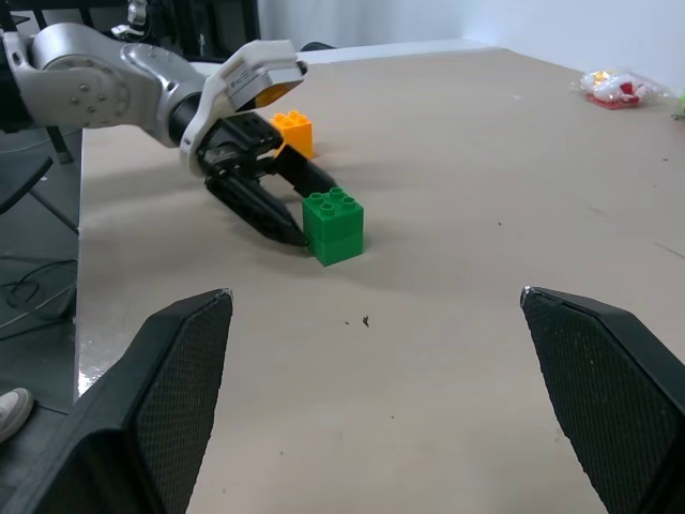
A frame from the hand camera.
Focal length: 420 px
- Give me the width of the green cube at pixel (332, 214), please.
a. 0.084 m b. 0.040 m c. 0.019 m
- b
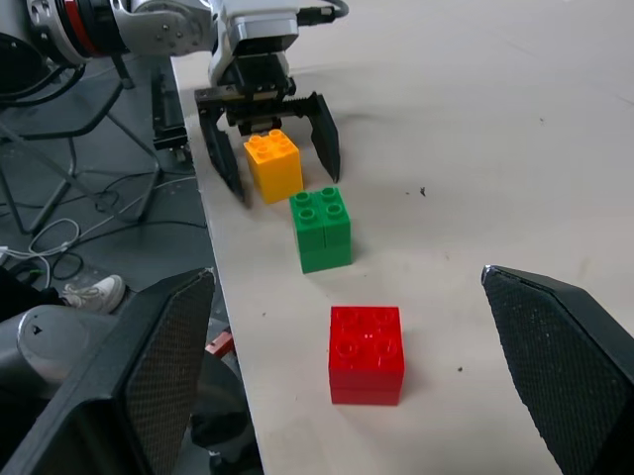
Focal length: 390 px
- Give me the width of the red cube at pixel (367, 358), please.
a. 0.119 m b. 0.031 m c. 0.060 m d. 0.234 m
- b
